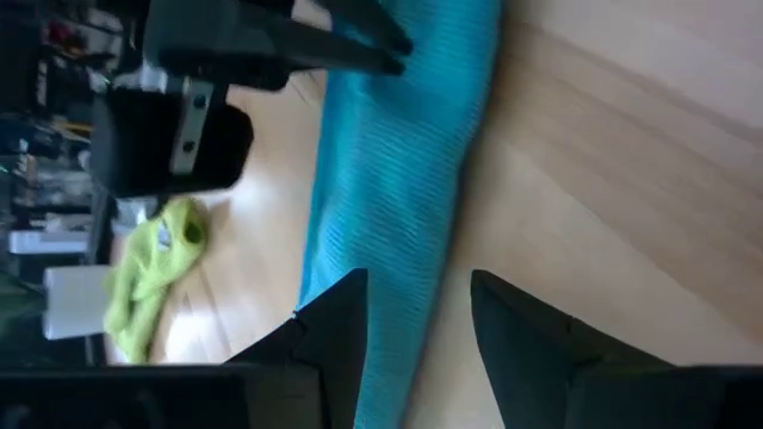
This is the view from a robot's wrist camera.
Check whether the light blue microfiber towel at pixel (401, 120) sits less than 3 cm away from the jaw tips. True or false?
false
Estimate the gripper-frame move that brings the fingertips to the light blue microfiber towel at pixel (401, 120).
0.5 cm to the left, 4.3 cm up and 2.9 cm forward
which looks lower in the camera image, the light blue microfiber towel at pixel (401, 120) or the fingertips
the fingertips
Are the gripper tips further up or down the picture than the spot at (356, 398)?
up
